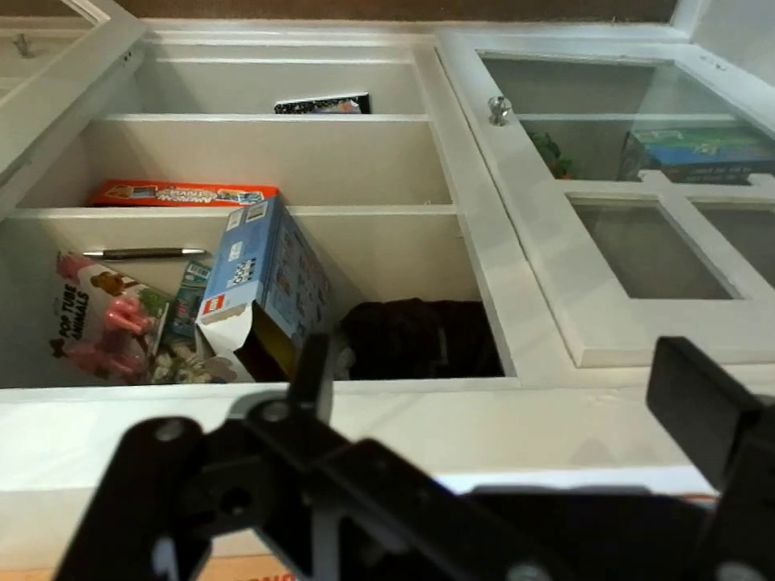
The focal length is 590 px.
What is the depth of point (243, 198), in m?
0.904
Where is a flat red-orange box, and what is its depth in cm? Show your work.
Position in the image: (180, 194)
Edge pixels: (94, 193), (278, 194)
Size in pixels = sqrt((278 - 94)^2 + (194 - 193)^2) = 184 px
Real size: about 27.3 cm
Depth = focal length * real size / size in pixels = 590 * 27.3 / 184 = 87.5 cm
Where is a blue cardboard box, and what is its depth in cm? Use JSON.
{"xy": [268, 275], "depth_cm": 54.3}
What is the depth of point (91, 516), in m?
0.087
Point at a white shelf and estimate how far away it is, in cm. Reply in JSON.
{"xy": [389, 251], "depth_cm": 70.4}
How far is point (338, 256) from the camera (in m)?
0.706
